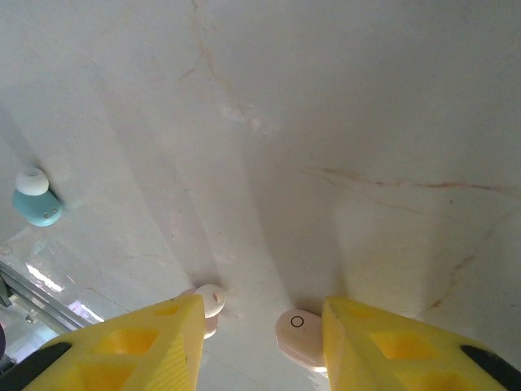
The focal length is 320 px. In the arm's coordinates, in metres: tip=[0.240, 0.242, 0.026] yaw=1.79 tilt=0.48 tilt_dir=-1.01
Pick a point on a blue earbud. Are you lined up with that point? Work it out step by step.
Blue earbud: pixel (35, 199)
Where the gripper would land: (279, 282)
Error right in the image: about -0.114 m
Error up in the image: about 0.000 m
Image right, in the arm's axes = (cos(yaw), sin(yaw)) = (cos(1.79), sin(1.79)) = (-0.217, 0.976)
Image up, in the arm's axes = (-sin(yaw), cos(yaw)) = (-0.976, -0.217)
Move = error right * image right + error up * image up = -0.114 * (-0.217, 0.976) + 0.000 * (-0.976, -0.217) = (0.025, -0.111) m
Target = tip + move = (0.240, 0.242) + (0.025, -0.111) = (0.265, 0.131) m
Distance to move = sqrt(0.025^2 + (-0.111)^2) = 0.114 m
Lined up (within 0.02 m)? 0.114 >= 0.02, so no
